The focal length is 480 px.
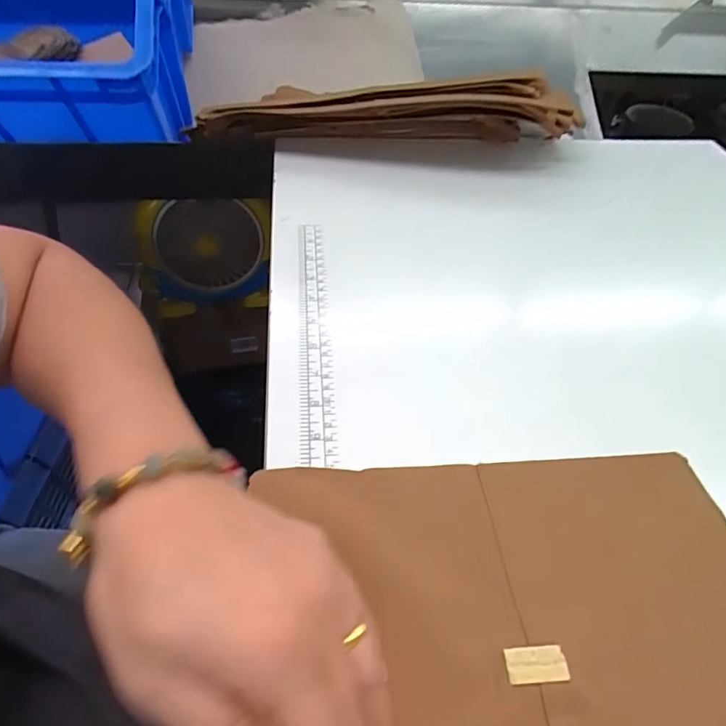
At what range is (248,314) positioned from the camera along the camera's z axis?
90.1 centimetres

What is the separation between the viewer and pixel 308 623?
0.160m

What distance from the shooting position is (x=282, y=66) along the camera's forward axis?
0.746 m

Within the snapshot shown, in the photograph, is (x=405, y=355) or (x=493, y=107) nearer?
(x=493, y=107)

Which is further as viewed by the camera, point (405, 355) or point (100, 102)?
point (405, 355)

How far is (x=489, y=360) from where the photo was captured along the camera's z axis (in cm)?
64.9

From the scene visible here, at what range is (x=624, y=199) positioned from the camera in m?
0.503

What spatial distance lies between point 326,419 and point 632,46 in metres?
0.933

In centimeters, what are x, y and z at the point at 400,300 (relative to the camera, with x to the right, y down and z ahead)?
(4.8, -8.0, 61.4)

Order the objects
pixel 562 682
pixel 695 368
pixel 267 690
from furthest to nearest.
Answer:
pixel 695 368, pixel 562 682, pixel 267 690

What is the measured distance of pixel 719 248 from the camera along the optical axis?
1.774 ft

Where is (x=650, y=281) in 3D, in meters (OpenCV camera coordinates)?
(0.326, -0.092, 0.553)

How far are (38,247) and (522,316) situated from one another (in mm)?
507

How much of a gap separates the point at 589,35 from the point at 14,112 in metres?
0.863

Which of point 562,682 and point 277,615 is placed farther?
point 562,682

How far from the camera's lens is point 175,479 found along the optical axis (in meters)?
0.186

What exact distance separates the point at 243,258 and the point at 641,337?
62.8cm

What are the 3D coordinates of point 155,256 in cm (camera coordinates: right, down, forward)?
(-35.4, -18.1, 80.9)

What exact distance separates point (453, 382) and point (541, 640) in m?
0.462

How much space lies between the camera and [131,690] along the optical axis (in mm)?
144

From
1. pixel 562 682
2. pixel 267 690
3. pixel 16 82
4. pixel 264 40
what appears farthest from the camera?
pixel 264 40

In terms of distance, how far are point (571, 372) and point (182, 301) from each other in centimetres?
66.6

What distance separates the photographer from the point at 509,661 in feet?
0.719
